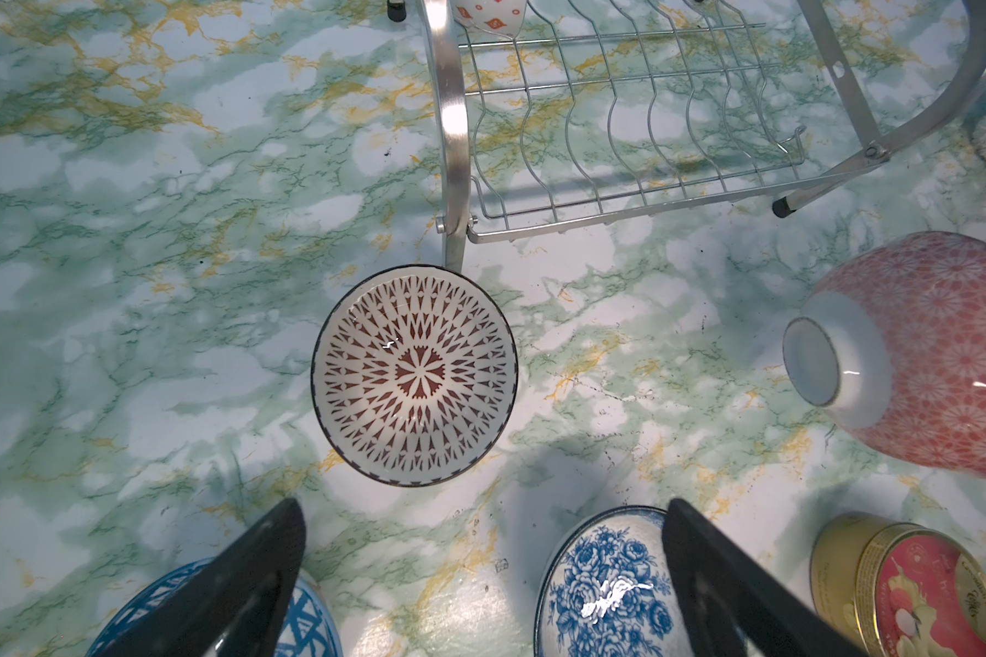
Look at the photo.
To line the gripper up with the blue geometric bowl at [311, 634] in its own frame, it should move 0.08 m to the left and 0.13 m down.
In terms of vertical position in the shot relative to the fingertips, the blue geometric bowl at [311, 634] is further down.
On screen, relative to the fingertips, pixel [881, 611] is lower.
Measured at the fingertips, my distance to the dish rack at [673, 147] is 0.36 m.
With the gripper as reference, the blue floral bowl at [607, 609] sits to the right.
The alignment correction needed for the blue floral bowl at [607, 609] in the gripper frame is 0.09 m to the right and 0.18 m down.
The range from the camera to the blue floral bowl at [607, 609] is 0.24 m.
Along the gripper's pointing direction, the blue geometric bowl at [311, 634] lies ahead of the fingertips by 0.03 m.
